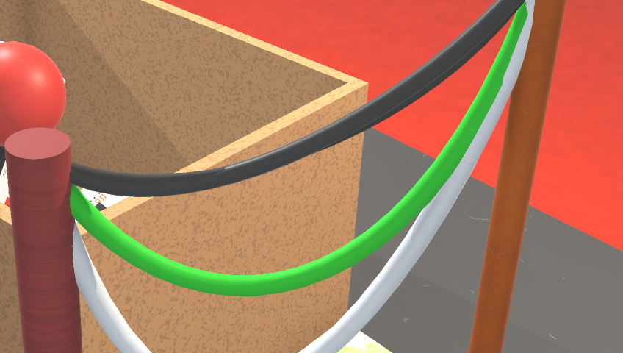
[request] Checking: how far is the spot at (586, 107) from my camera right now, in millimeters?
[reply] It's about 3122 millimetres away.
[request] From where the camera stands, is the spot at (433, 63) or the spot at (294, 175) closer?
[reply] The closer one is the spot at (433, 63).
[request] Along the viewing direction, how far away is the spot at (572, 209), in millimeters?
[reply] 2657 millimetres or so.
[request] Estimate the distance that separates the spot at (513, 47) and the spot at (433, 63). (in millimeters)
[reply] About 34 millimetres.
